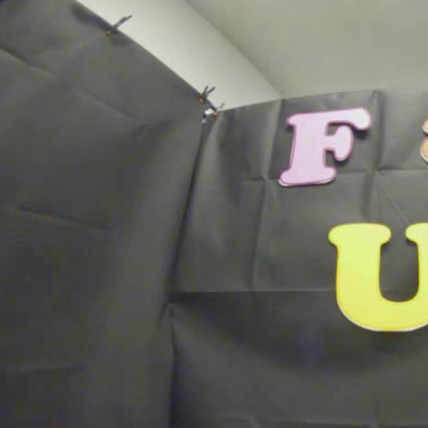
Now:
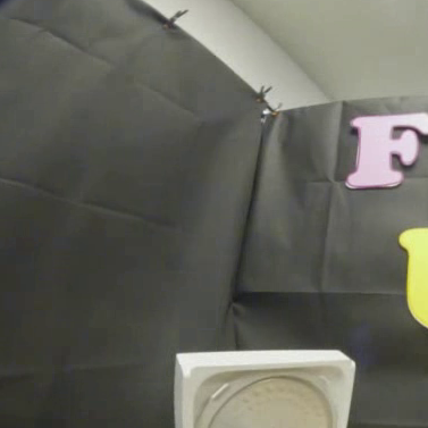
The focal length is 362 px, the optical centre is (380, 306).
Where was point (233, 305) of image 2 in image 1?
[169, 306]
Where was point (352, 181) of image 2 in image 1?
[285, 178]
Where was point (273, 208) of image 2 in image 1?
[208, 208]
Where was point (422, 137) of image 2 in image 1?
[357, 133]
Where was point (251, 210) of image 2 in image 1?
[188, 211]
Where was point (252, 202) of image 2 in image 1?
[190, 202]
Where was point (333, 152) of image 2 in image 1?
[268, 150]
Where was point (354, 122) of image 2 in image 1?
[291, 119]
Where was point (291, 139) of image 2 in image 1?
[229, 138]
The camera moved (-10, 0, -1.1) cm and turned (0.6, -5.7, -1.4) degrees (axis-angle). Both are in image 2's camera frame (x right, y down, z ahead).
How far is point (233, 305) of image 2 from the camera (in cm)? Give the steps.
In image 1: (169, 306)
Lens distortion: too large to triangulate
Depth ≈ 117.5 cm
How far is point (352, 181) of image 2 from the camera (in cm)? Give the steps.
In image 1: (285, 178)
Lens distortion: too large to triangulate
Depth ≈ 117.9 cm
